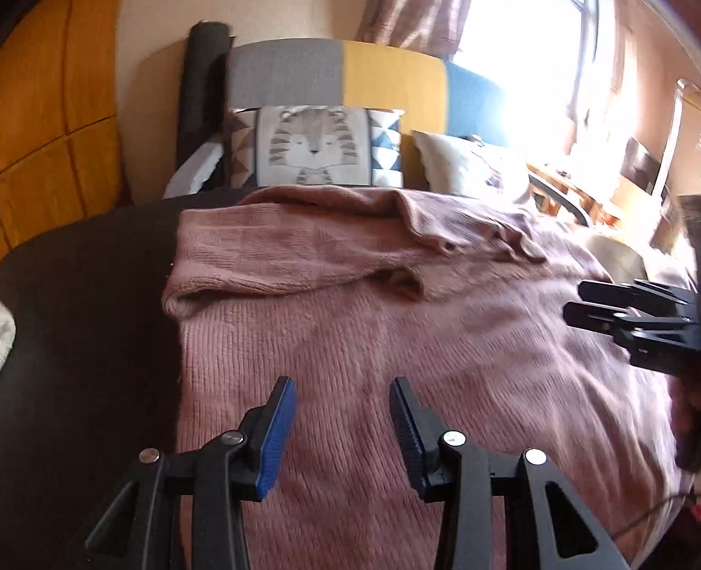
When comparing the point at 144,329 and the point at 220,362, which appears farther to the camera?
the point at 144,329

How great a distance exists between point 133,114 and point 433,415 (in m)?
1.36

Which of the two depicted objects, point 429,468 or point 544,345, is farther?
point 544,345

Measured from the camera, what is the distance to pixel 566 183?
1.03 meters

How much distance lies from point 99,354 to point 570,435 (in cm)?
33.4

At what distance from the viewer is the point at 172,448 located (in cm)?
11.7

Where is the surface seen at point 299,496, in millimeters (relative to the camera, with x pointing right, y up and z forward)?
(-22, -93, 101)

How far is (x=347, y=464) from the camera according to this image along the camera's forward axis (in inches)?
4.52

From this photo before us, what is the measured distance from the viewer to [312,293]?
0.641 ft

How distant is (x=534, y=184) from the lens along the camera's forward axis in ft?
3.03

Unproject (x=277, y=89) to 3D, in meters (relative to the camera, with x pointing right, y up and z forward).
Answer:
(-0.212, 0.598, 0.702)

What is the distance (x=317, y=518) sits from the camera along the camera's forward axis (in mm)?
94

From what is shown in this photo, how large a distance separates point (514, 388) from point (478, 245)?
12.8 centimetres

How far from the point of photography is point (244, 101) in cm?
69.7

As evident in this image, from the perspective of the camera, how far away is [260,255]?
21.8 cm

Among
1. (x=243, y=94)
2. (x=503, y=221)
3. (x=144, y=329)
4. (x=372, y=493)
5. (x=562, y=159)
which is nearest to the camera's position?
(x=372, y=493)

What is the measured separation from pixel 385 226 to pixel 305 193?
8.4 cm

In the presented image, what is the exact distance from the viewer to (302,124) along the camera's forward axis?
685 millimetres

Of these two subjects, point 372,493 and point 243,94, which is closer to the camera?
point 372,493

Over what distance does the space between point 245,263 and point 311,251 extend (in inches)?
2.08

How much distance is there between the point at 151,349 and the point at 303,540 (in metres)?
0.16

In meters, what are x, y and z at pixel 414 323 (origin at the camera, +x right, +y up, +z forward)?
(0.042, -0.025, 0.185)

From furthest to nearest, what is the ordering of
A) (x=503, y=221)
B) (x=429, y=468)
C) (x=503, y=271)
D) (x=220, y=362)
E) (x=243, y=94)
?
(x=243, y=94)
(x=503, y=221)
(x=503, y=271)
(x=220, y=362)
(x=429, y=468)
